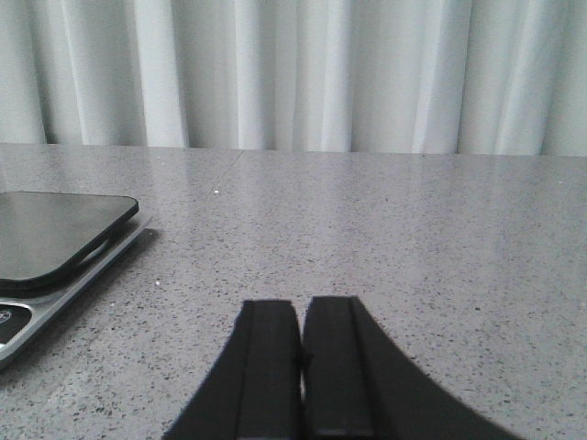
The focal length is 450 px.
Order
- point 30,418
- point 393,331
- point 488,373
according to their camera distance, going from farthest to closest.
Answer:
point 393,331 > point 488,373 > point 30,418

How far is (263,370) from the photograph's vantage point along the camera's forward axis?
0.255 feet

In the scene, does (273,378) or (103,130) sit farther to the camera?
(103,130)

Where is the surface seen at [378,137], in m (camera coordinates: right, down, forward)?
(0.139, -0.113, 0.717)

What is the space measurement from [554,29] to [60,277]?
0.667 m

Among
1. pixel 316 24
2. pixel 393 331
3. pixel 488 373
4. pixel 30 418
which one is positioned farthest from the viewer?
pixel 316 24

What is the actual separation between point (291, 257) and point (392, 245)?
9.2 cm

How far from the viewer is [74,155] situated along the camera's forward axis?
673 millimetres

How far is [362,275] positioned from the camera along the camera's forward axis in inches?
13.67

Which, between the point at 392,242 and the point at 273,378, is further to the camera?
the point at 392,242

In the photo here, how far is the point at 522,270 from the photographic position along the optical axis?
356 mm

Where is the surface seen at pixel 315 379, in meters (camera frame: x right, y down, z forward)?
(0.004, 0.029, 0.078)

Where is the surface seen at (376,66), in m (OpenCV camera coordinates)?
(0.129, -0.214, 0.680)

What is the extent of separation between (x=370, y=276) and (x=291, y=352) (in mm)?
273

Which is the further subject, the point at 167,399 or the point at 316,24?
the point at 316,24

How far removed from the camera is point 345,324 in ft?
0.308

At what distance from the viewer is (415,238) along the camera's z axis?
1.344ft

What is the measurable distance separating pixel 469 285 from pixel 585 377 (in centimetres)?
9.9

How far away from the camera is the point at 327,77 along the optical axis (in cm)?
67.4

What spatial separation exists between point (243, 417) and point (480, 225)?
42.1 centimetres

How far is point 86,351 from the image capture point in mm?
265

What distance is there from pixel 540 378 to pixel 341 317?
0.677 feet

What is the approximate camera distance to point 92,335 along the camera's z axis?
0.278 metres
